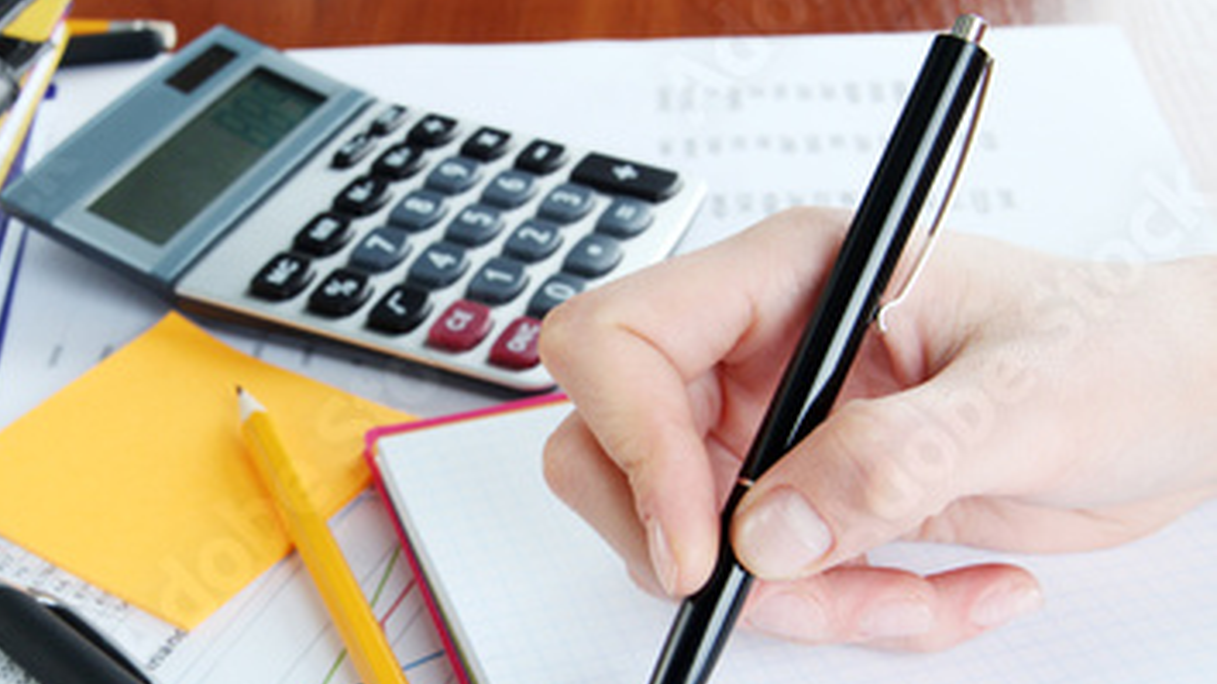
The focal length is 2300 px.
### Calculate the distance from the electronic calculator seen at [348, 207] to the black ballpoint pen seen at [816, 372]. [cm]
Straight line: 15 cm.

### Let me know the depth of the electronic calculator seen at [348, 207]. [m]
The camera is 0.49 m from the electronic calculator seen at [348, 207].

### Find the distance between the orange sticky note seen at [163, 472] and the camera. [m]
0.44 m.

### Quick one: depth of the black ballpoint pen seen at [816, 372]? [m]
Its depth is about 0.36 m.

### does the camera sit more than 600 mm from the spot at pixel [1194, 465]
no

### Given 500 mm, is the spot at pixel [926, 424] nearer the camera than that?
yes

